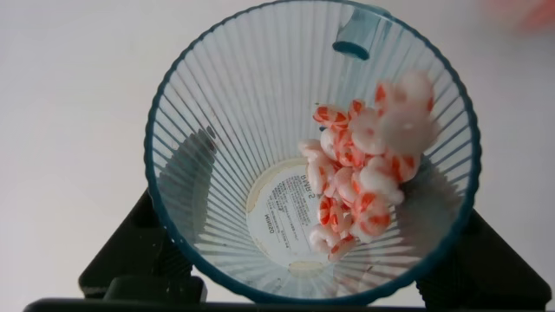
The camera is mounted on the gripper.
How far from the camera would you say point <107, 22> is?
30.4 cm

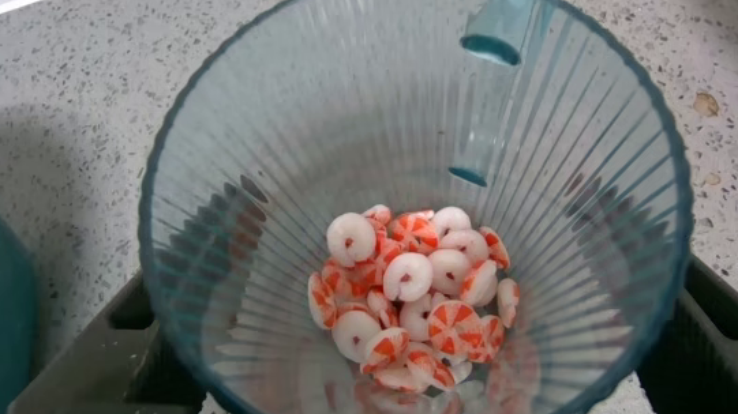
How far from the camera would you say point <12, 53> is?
24.4 cm

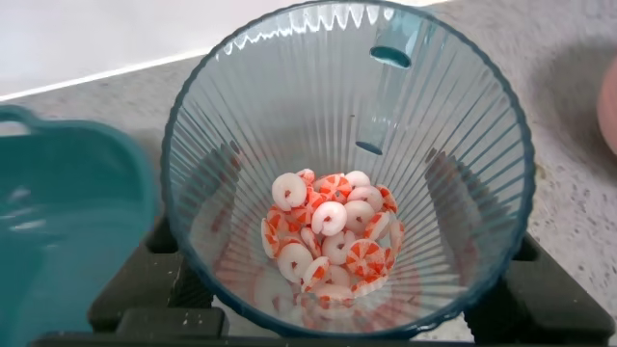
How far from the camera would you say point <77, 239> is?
23.5 cm

